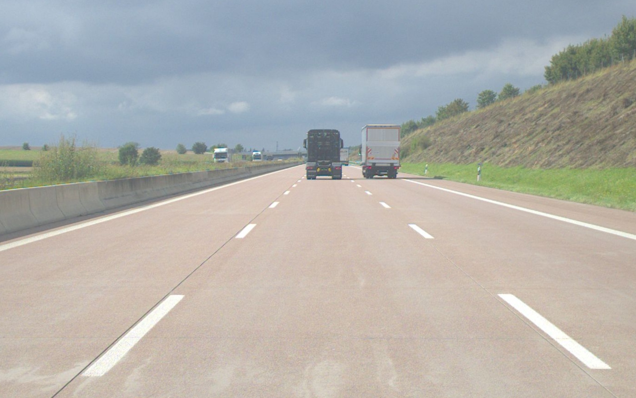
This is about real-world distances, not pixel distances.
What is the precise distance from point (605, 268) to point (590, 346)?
8878 mm

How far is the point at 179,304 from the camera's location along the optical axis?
52.4ft

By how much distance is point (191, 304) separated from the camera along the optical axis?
52.8 ft

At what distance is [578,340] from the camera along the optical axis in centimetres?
1312

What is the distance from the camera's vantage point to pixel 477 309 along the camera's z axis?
1572 cm

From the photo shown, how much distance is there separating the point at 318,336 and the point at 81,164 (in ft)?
113

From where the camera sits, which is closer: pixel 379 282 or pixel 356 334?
pixel 356 334

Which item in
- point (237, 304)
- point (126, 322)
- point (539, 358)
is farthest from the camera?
point (237, 304)

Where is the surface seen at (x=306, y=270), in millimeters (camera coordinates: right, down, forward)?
(-148, 925, 20694)

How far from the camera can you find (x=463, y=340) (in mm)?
13096

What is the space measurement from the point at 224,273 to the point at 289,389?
9715 millimetres

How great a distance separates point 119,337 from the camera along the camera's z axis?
13215 mm

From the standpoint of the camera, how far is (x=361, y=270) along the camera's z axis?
68.0ft

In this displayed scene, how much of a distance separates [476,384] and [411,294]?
6673 mm

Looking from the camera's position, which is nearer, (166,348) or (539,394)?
(539,394)

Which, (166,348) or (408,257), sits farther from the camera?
(408,257)

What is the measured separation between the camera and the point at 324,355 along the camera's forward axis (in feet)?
39.4

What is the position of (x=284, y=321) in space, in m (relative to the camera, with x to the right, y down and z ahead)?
(-0.31, 1.11, 14.45)

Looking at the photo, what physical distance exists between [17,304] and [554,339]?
5775mm

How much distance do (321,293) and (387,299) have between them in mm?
1037

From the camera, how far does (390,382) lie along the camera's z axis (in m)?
10.6

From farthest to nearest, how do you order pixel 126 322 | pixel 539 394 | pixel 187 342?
pixel 126 322 > pixel 187 342 > pixel 539 394

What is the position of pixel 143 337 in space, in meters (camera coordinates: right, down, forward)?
(-1.45, 1.14, 13.20)
